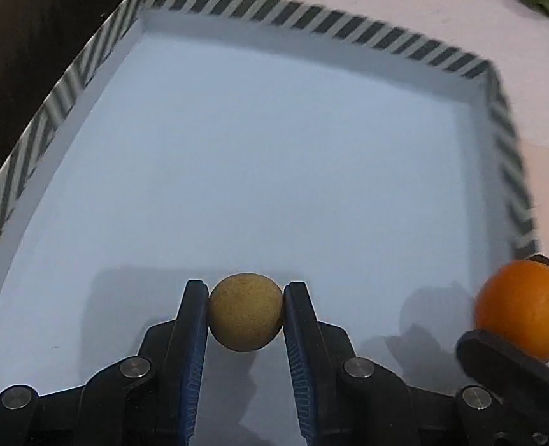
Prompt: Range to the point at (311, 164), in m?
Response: Approx. 0.190 metres.

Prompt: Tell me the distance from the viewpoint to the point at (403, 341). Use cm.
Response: Approx. 15.4 centimetres.

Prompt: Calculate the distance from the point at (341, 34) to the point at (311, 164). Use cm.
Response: Approx. 8.6 centimetres.

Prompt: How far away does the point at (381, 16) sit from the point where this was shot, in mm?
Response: Approx. 272 millimetres.

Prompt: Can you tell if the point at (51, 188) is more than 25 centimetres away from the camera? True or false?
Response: False.

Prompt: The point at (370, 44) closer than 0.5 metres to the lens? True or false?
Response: True.

